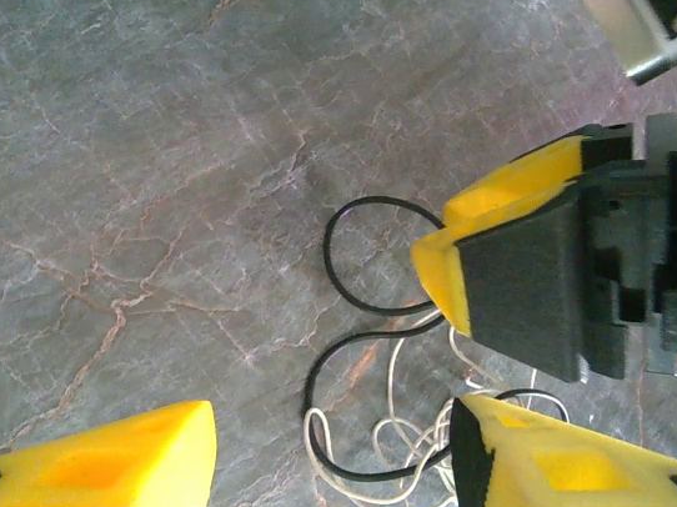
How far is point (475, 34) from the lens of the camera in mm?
286

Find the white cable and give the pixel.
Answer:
(391, 382)

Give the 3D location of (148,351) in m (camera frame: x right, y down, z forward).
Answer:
(-0.070, 0.036, 0.178)

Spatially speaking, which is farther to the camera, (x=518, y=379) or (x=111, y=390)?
(x=518, y=379)

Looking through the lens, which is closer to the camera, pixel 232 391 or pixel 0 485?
pixel 0 485

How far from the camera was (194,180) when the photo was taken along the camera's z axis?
193mm

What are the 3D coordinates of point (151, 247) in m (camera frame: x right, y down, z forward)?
(-0.070, -0.002, 0.182)

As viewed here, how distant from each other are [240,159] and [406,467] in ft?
0.521

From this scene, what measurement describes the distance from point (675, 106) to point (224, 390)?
416mm

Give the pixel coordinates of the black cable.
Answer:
(311, 390)

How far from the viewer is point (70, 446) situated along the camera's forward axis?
0.237 ft

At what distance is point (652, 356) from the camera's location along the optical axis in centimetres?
14.7

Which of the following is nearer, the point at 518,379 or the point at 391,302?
the point at 391,302

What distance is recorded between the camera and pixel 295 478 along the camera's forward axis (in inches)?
7.97

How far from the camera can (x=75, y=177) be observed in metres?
0.171

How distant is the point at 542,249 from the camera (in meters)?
0.139

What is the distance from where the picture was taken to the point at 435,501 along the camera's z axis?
23.7 cm

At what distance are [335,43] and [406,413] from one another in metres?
0.180

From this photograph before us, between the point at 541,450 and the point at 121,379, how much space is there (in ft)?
0.485
